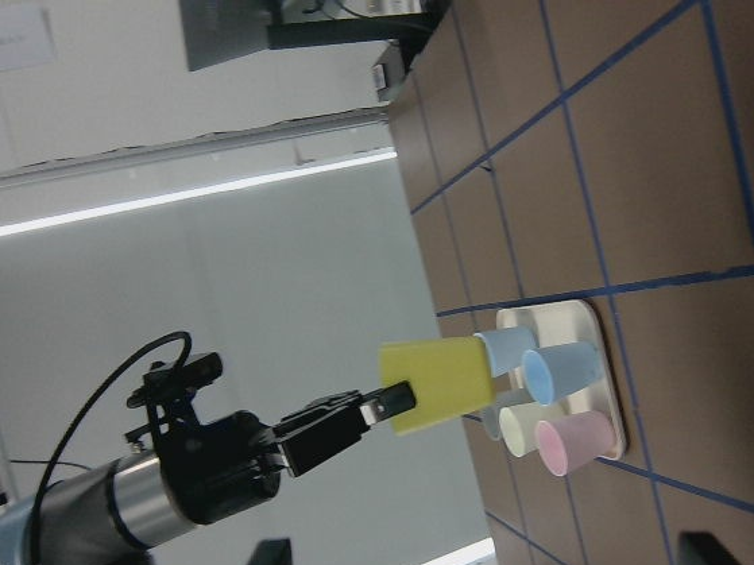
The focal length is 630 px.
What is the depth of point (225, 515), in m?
0.446
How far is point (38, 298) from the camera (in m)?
2.032
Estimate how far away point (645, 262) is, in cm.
68.4
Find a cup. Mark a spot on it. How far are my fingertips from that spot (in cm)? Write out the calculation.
Where the fingertips would meet: at (480, 549), depth ≈ 16.0 cm
Cup: at (559, 371), depth ≈ 78.6 cm
Ahead = object depth - fingertip depth = 78.6 - 16.0 = 62.6 cm
Right of the fingertips ≈ 14.4 cm
Down from the fingertips ≈ 0.2 cm
Straight-line distance = √(ahead² + right² + down²) = √(62.6² + 14.4² + 0.2²) = 64.2 cm
